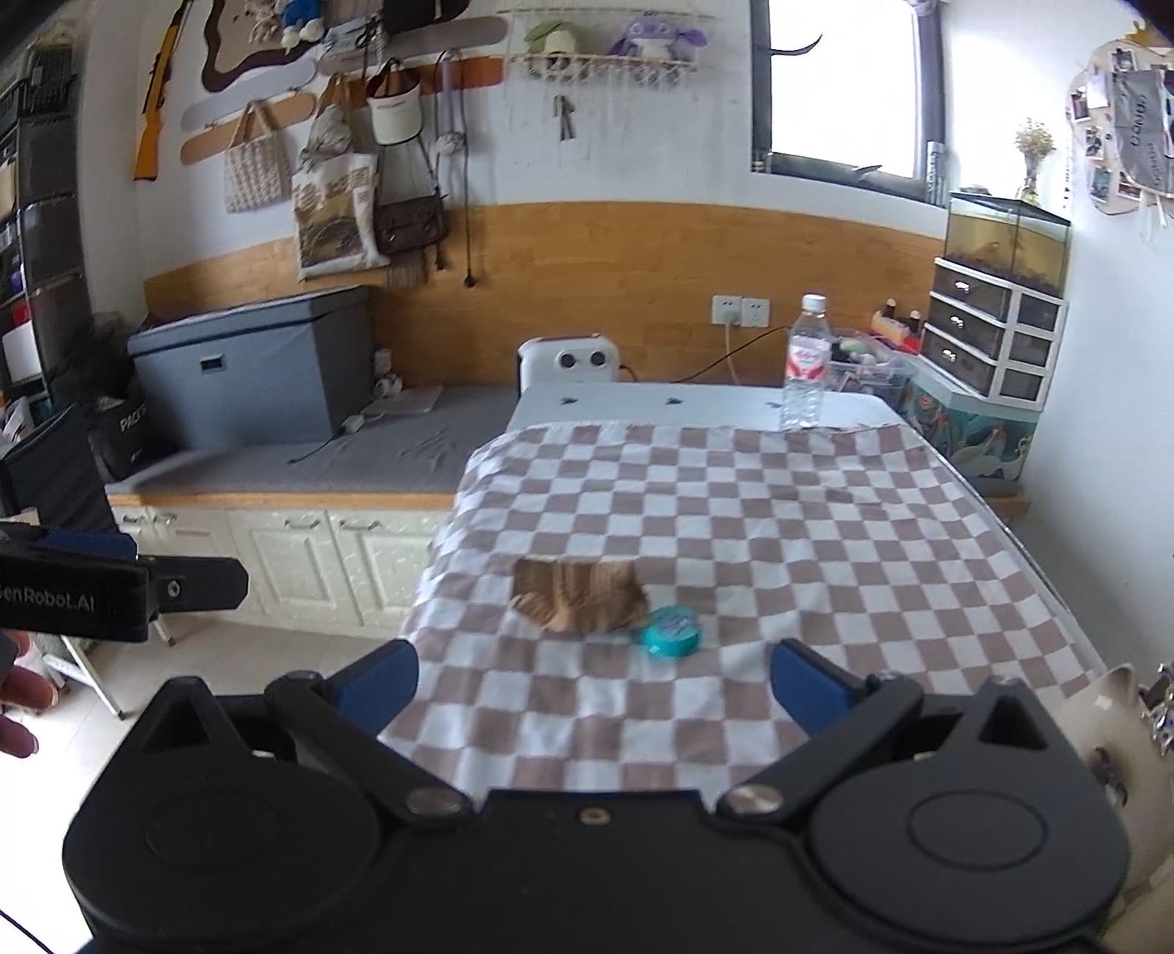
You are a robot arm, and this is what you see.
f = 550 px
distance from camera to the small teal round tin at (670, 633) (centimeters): 43.5
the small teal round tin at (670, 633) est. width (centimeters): 5.2
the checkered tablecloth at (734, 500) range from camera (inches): 25.0
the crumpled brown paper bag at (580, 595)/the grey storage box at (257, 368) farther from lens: grey storage box
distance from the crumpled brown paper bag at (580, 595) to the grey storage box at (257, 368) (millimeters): 1220
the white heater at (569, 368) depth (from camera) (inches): 46.3
